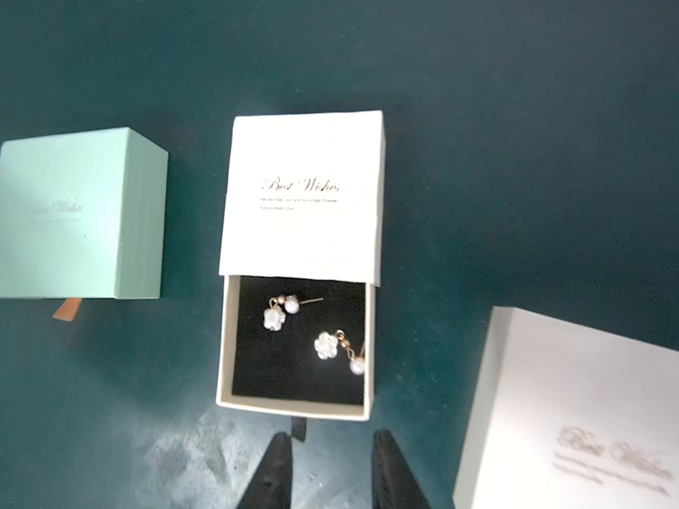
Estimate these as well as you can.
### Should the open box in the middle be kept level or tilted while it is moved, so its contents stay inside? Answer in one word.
Level

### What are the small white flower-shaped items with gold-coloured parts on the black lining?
A pair of earrings

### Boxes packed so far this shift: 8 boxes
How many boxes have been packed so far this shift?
So far this shift, 8 boxes have been packed.

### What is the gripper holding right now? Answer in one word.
Nothing

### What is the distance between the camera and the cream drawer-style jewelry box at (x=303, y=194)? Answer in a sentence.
The camera is 17.9 centimeters from the cream drawer-style jewelry box at (x=303, y=194).

